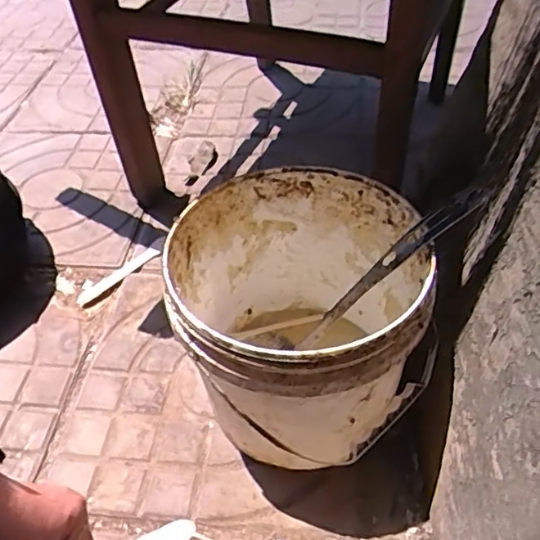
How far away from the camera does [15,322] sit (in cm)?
68.6

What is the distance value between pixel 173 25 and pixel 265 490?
0.468 metres

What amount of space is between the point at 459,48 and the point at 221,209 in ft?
2.566

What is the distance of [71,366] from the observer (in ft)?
2.088

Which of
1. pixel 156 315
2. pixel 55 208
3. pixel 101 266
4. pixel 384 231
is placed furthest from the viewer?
pixel 55 208

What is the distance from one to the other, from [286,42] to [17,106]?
2.457ft

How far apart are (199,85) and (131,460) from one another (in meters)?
0.724

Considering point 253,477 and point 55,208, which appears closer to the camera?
point 253,477

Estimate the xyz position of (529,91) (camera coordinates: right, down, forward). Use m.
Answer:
(0.203, -0.140, 0.445)

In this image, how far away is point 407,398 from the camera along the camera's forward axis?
50.5 cm

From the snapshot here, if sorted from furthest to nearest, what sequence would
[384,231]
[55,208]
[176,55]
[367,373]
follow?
[176,55], [55,208], [384,231], [367,373]

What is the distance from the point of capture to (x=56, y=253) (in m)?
0.765

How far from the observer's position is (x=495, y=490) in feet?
1.300

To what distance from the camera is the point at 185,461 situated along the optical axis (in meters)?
0.552

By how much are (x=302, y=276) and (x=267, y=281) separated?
39mm

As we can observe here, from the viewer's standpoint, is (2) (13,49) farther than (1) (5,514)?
Yes

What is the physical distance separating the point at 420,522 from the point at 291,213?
30.6 cm

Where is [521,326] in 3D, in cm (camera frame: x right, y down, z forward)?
(17.7, 4.0, 40.0)

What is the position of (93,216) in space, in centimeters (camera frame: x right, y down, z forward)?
(-25.3, -7.7, 81.6)

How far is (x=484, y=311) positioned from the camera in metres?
0.452

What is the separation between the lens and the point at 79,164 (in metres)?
0.909

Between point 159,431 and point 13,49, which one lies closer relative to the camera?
point 159,431

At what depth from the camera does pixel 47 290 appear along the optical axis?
733mm
